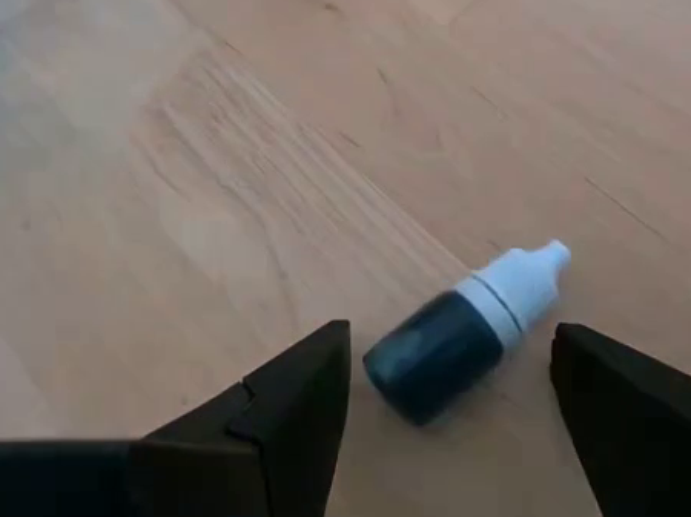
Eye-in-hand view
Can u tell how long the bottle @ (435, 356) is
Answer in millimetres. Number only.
52
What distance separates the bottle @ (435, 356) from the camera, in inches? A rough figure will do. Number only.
4
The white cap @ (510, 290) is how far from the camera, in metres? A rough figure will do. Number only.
0.10
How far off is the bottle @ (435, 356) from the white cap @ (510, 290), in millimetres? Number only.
21
